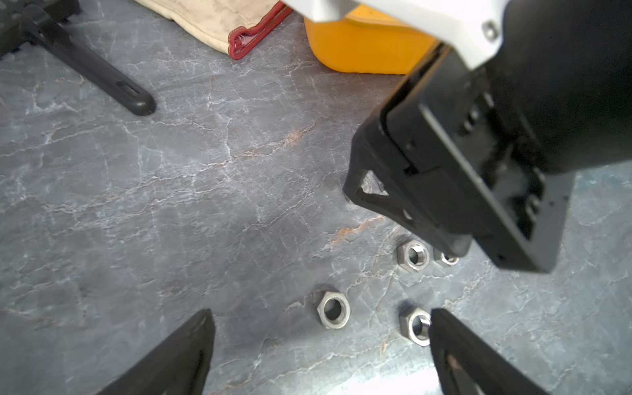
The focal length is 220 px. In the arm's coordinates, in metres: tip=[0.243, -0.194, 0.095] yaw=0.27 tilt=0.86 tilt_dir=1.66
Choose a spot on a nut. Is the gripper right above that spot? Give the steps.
Nut: at (332, 309)
Spot straight below the gripper: (296, 304)
Gap right in the picture ≈ 0.029 m
Gap up in the picture ≈ -0.004 m
Picture right, in the arm's axes = (cos(yaw), sin(yaw)) = (cos(0.27), sin(0.27)) = (0.964, 0.267)
Picture up, in the arm's axes = (-sin(yaw), cos(yaw)) = (-0.267, 0.964)
Move = gap right · picture right + gap up · picture up = 0.029 · (0.964, 0.267) + (-0.004) · (-0.267, 0.964) = (0.029, 0.004) m
Goal = tip + move = (0.243, -0.194) + (0.029, 0.004) = (0.272, -0.190) m
Length of the move = √(0.029² + 0.004²) = 0.029 m
Lined up (within 0.02 m)? 0.029 ≥ 0.02, so no
